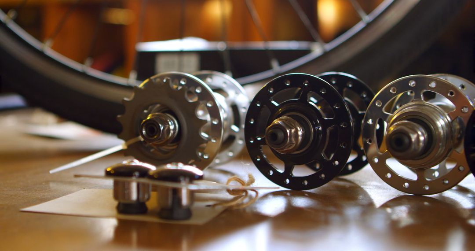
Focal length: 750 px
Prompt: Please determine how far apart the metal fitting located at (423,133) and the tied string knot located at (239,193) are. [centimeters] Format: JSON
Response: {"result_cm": 12.3}

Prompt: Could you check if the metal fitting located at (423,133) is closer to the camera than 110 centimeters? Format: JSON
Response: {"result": true}

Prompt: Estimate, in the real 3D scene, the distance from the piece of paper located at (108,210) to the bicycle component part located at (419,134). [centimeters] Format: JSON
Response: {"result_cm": 19.2}

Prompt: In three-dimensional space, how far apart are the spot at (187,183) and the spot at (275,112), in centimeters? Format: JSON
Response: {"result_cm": 10.2}

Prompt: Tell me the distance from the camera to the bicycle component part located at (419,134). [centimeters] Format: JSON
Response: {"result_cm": 45.4}

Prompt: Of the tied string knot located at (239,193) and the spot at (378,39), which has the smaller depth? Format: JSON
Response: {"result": "tied string knot located at (239,193)"}

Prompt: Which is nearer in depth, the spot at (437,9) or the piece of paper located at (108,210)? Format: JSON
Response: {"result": "piece of paper located at (108,210)"}

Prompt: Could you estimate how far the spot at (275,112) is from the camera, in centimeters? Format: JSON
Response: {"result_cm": 49.8}

